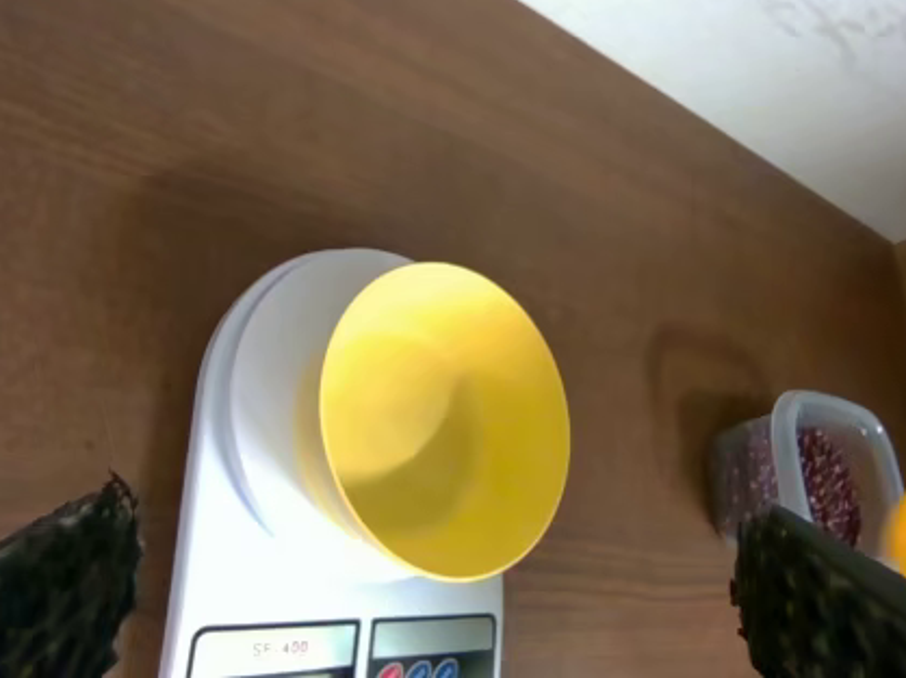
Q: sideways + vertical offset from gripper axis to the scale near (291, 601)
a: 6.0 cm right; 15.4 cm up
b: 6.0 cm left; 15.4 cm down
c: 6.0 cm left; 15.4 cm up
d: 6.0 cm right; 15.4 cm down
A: b
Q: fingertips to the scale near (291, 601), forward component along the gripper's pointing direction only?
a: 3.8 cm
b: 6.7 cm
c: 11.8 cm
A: c
